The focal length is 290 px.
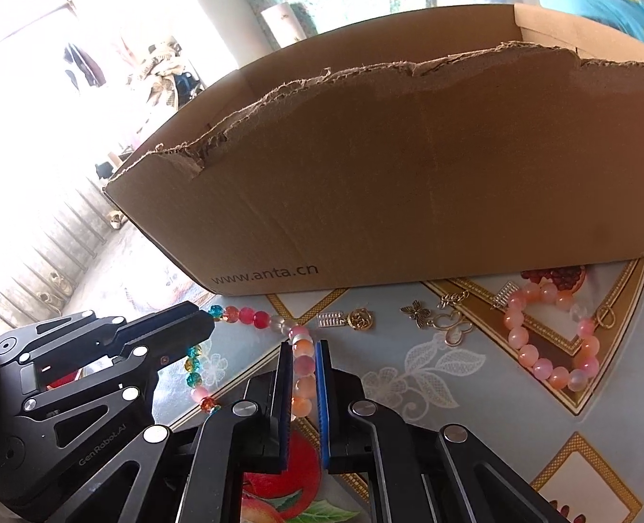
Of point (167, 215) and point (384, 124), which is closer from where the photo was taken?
point (384, 124)

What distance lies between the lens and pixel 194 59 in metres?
1.392

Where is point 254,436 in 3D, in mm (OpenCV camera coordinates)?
(-18, 48, 68)

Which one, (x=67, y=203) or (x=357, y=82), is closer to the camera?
(x=357, y=82)

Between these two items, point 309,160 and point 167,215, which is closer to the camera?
point 309,160

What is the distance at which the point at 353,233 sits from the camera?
0.409 feet

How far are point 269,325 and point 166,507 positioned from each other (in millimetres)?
129

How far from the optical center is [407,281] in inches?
5.80

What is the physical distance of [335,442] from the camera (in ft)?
0.216

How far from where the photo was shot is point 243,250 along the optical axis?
148mm

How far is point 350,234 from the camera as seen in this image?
12.6 cm

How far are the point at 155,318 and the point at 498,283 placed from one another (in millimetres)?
180

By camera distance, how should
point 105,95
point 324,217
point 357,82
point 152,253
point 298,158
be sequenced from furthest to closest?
point 105,95 → point 152,253 → point 324,217 → point 298,158 → point 357,82

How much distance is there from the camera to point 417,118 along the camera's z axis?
0.257ft

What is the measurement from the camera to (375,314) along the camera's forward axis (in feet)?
0.491

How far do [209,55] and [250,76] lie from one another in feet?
5.423

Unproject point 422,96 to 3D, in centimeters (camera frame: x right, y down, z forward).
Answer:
(3.0, -4.9, 7.3)

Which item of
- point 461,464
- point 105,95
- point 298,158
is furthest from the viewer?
point 105,95

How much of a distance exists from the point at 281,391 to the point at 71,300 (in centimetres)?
228.1

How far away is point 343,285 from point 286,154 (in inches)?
3.36

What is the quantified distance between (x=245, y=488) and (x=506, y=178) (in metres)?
0.178

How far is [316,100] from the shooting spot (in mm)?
79

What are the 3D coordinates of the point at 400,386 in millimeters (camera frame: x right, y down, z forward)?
(36, 56, 121)
